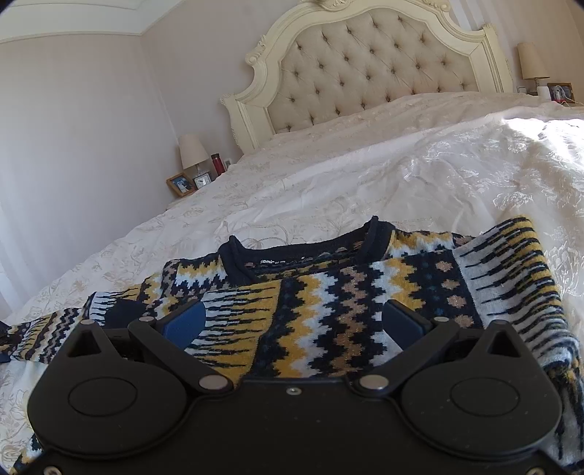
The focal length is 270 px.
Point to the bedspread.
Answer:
(365,175)

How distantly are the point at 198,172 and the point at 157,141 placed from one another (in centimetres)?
42.0

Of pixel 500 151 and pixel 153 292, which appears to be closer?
pixel 153 292

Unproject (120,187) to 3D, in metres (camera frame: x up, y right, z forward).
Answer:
(0.334, -1.097, 1.445)

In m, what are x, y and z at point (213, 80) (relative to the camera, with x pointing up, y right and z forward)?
(1.139, -0.579, 1.643)

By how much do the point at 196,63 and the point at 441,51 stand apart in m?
1.651

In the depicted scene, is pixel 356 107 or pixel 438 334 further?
pixel 356 107

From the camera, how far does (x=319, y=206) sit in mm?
404

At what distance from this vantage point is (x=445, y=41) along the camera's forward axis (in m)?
1.100

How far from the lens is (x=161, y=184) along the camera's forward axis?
69.29 inches

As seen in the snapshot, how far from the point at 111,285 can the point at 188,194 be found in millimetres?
1468

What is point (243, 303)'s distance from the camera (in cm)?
22.5

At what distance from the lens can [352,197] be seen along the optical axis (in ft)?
1.305

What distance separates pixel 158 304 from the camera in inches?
11.19

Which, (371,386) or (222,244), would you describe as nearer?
(371,386)

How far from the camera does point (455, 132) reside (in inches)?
23.49

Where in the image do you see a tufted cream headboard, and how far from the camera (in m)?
(372, 62), 1.288 m

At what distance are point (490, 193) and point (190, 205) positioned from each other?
2.647 feet

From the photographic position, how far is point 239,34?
144.6 cm
